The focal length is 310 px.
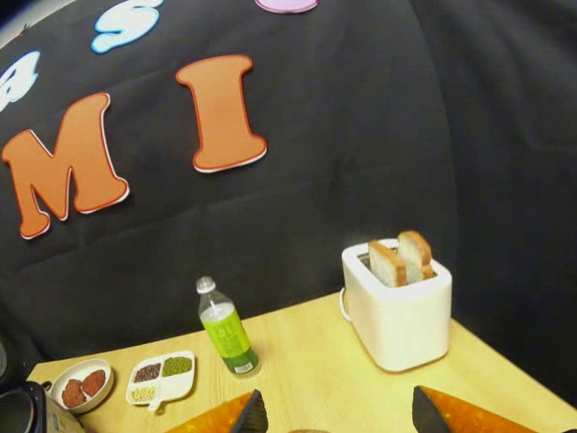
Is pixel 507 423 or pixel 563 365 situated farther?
pixel 563 365

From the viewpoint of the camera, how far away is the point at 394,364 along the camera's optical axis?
1.172ft

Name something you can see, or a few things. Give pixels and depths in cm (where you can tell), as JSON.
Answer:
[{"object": "green label", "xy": [227, 330], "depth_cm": 43.2}, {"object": "small round dish", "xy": [80, 386]}, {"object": "pale wooden counter", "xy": [536, 405], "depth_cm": 20.0}, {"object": "white toaster", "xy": [397, 306], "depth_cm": 33.4}, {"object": "white divided dish", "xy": [161, 377], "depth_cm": 47.1}]

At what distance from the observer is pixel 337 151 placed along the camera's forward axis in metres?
0.668

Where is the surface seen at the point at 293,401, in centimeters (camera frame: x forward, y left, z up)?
(36.1, 0.2, -30.4)

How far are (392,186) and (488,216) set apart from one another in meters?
0.256

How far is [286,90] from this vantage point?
0.625m

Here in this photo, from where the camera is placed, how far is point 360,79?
2.092 feet

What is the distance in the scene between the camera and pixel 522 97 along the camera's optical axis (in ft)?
1.495

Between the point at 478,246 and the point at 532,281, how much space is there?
184 mm

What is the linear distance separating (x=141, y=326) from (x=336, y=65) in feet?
2.853

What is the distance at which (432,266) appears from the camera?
0.372m

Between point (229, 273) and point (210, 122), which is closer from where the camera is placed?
point (210, 122)

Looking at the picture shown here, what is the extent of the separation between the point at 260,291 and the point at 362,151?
1.482 ft

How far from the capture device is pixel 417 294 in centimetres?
32.9

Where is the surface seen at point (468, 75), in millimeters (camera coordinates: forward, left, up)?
(569, -417, 423)

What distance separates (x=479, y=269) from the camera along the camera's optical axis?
0.659 meters

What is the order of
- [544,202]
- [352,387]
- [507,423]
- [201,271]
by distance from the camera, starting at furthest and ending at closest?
[201,271] > [544,202] > [352,387] > [507,423]
